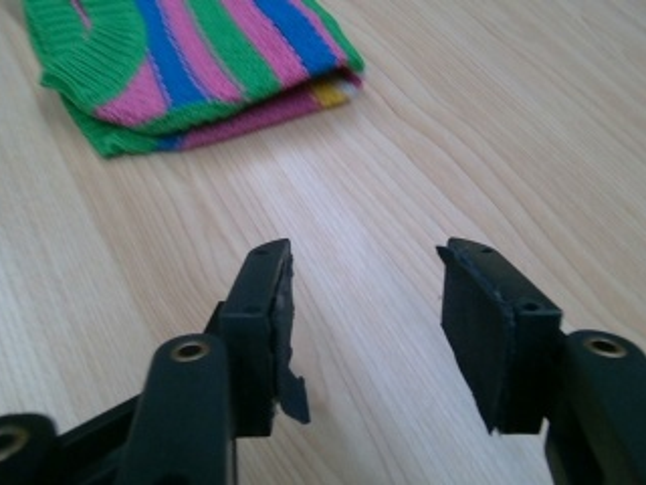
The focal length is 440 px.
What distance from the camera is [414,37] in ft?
0.84

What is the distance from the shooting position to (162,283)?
0.16 metres

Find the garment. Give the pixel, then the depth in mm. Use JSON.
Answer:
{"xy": [198, 69], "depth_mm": 190}

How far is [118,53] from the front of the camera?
0.621 ft

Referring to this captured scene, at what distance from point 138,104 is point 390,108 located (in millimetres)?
118

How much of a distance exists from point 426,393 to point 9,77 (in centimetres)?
21.8

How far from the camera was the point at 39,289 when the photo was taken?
0.15 metres

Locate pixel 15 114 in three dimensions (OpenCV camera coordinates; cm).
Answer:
(-12.8, -5.4, 18.5)

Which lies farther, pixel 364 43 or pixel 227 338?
pixel 364 43

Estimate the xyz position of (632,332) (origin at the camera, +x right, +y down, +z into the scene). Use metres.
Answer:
(0.128, 0.037, 0.177)

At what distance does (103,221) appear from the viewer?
0.17 m

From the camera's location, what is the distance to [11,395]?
5.28 inches

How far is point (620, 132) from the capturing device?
242mm

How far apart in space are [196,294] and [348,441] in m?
0.07

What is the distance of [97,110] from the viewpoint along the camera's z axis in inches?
6.84

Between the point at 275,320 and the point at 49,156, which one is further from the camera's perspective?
the point at 49,156

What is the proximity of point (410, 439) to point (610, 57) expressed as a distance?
280 mm

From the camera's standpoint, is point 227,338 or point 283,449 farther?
point 283,449
